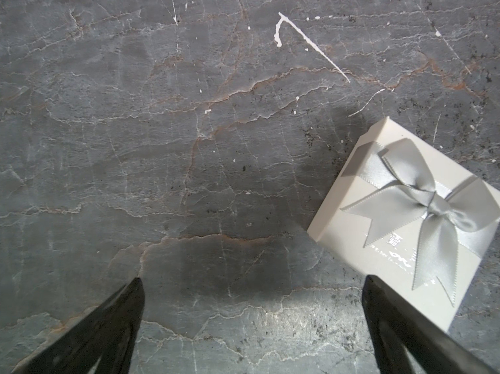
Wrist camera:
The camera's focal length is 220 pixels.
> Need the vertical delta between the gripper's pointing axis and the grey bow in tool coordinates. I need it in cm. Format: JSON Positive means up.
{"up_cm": 1.9}
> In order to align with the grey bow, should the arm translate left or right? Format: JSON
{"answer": "right"}
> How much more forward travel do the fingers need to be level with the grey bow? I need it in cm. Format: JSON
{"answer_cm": 2.4}
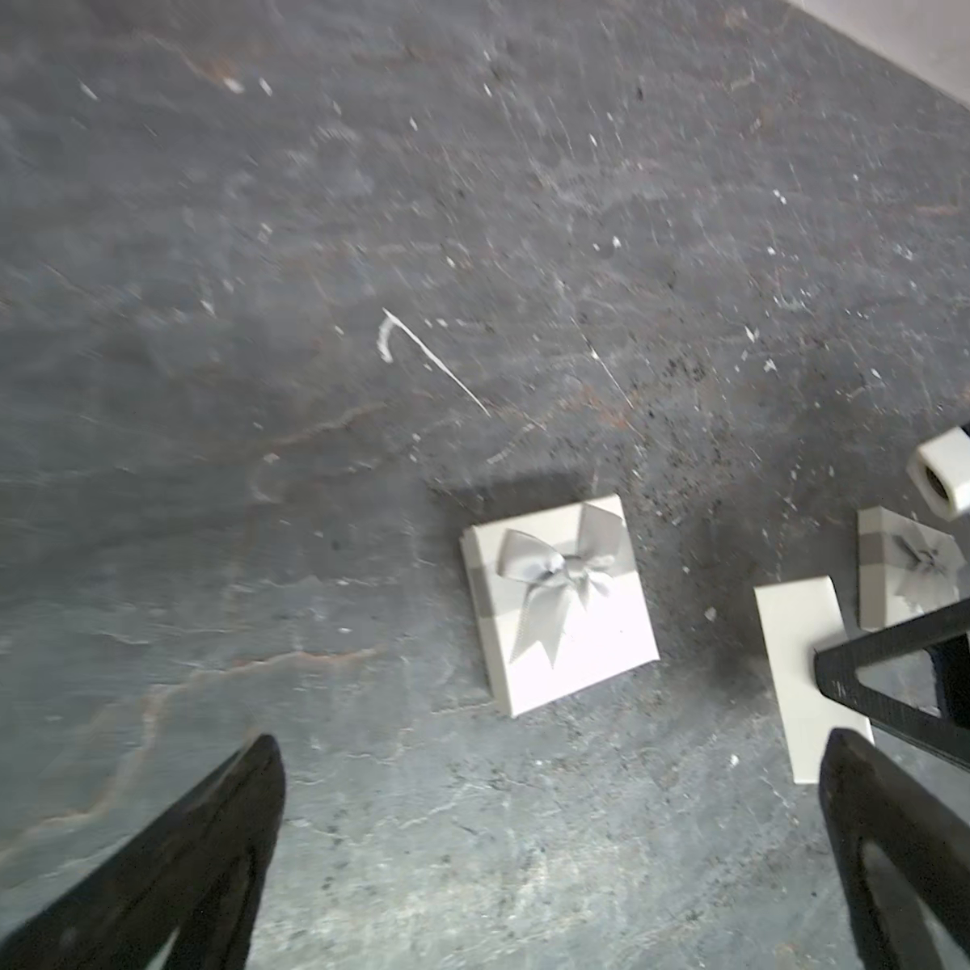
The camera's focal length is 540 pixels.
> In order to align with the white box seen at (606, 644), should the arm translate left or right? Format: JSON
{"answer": "right"}
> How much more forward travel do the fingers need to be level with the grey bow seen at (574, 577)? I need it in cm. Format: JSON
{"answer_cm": 13.0}
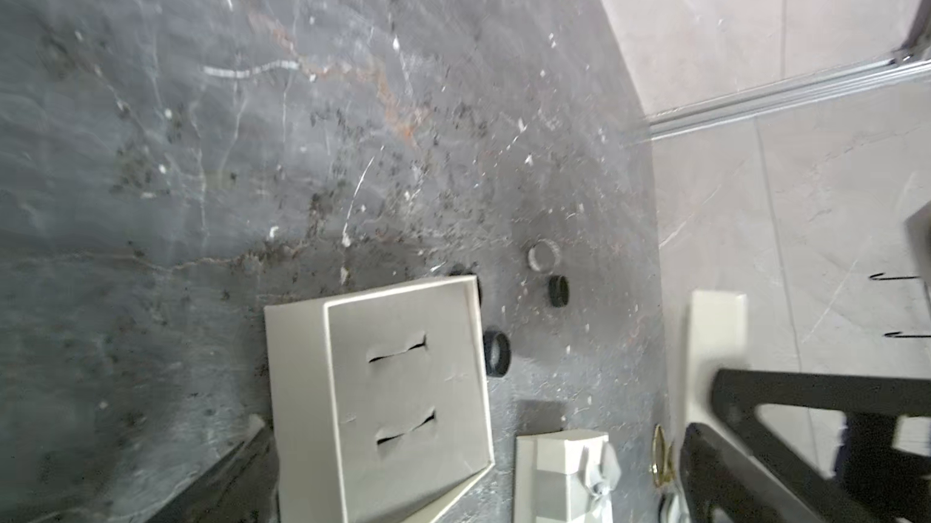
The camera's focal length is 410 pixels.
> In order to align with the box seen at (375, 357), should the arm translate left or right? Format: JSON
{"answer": "left"}
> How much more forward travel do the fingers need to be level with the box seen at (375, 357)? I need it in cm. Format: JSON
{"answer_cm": 3.7}
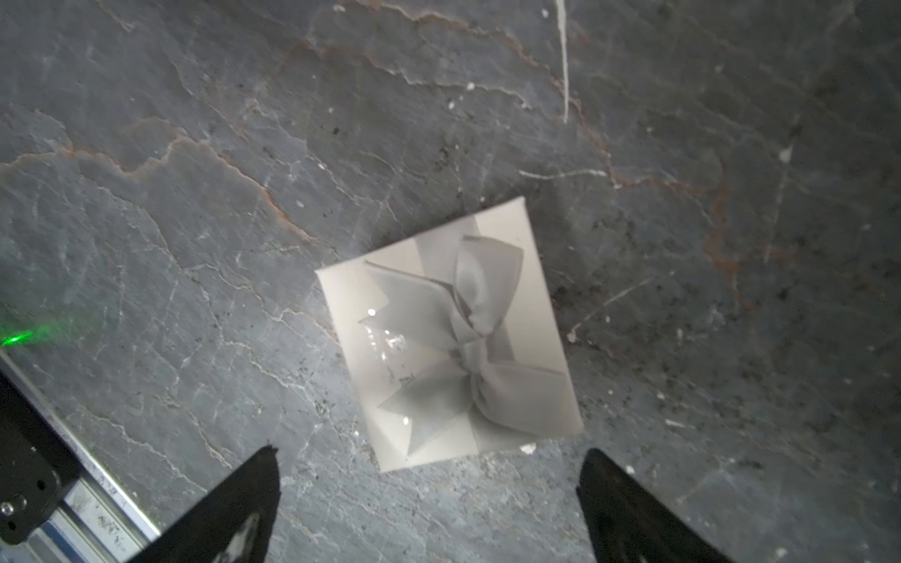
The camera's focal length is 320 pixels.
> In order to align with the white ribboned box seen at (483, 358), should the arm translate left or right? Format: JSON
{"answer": "right"}
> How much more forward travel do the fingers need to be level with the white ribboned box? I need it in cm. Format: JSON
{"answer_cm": 1.6}
